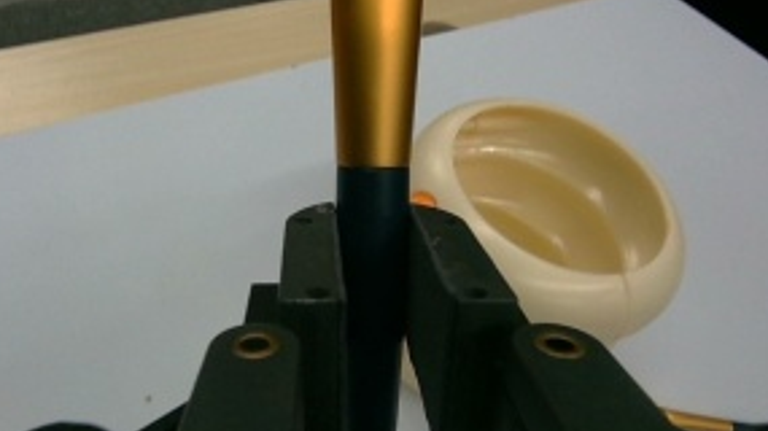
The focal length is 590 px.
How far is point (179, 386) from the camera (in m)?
0.234
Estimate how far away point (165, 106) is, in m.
0.332
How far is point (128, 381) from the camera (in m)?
0.231
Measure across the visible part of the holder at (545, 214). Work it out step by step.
Actual size ≈ 9.6 cm
Opposite edges: (457, 109), (659, 311)
Apparent size = sqrt((659 - 457)^2 + (311 - 109)^2) = 286 px
